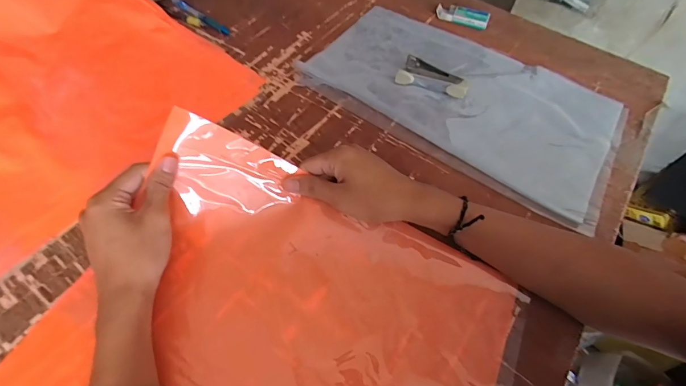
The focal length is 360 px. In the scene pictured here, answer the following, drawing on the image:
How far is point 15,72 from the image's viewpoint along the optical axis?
1.437 ft

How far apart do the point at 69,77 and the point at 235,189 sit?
29.9 centimetres

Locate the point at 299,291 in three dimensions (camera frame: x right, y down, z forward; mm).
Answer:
(-40, 89, 323)

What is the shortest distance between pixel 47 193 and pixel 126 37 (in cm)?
25.6

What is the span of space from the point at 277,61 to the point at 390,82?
0.526ft

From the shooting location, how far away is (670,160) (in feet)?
2.40

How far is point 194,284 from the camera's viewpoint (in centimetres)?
32.7

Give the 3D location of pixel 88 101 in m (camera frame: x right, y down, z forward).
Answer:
(-0.316, -0.113, 0.428)

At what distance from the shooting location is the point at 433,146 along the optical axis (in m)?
0.42

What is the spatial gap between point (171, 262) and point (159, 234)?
5.2 centimetres

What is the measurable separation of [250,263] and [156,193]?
0.343ft

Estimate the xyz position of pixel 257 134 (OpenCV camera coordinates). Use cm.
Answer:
(-10.4, -7.1, 42.1)

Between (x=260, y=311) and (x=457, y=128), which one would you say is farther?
(x=457, y=128)

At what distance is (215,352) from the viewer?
299mm

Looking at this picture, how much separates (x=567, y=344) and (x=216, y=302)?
1.016 ft

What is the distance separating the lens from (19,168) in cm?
37.1

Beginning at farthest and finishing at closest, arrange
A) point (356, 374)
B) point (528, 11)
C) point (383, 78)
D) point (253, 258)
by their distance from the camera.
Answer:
point (528, 11) → point (383, 78) → point (253, 258) → point (356, 374)

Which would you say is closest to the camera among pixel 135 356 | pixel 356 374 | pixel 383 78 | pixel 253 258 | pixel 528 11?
pixel 135 356

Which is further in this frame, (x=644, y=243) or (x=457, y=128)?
(x=644, y=243)

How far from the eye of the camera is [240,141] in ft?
1.15

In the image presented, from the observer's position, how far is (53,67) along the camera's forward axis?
17.75 inches

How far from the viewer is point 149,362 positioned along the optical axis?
10.42 inches
